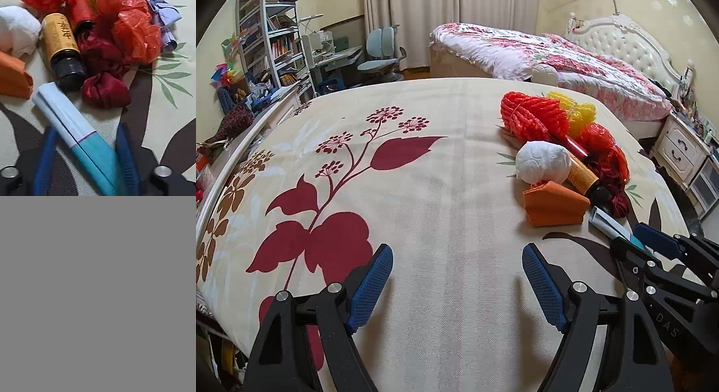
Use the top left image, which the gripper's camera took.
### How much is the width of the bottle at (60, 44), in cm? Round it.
Around 2 cm.

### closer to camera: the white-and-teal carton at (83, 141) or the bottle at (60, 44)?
The white-and-teal carton.

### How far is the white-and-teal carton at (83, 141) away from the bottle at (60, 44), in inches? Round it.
Around 3 in.

